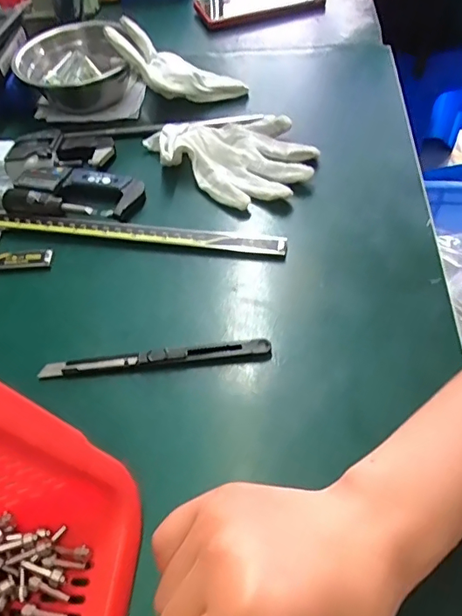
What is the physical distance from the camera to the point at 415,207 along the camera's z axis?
1.289 ft

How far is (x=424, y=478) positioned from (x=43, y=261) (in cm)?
30.7

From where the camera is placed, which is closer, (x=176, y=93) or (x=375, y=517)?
(x=375, y=517)

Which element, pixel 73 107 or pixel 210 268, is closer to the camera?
pixel 210 268

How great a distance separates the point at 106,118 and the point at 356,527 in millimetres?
449

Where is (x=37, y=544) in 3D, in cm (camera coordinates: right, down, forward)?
(-9.6, 11.8, 24.7)

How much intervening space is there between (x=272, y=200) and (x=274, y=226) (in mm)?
25

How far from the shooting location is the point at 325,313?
35.0 cm

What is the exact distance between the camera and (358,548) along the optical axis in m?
0.190

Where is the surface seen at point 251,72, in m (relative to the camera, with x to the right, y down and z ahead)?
(0.026, -0.304, 0.638)

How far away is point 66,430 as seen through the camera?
0.761 ft

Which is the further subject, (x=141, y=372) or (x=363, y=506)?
(x=141, y=372)

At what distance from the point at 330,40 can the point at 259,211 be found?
11.43 inches

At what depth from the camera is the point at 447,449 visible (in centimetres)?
22.1

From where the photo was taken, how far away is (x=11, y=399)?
208mm

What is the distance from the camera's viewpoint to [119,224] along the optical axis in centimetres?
39.9

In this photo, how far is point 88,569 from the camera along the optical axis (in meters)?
0.245

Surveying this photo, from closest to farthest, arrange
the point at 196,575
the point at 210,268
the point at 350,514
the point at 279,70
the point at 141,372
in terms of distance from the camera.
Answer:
the point at 196,575 → the point at 350,514 → the point at 141,372 → the point at 210,268 → the point at 279,70

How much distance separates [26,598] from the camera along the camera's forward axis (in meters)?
0.239

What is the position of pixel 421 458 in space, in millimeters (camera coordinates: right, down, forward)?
(86, 67, 222)

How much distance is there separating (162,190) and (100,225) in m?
0.080

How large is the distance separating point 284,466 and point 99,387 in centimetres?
12.8

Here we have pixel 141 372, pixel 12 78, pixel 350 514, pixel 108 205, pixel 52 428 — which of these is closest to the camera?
pixel 350 514
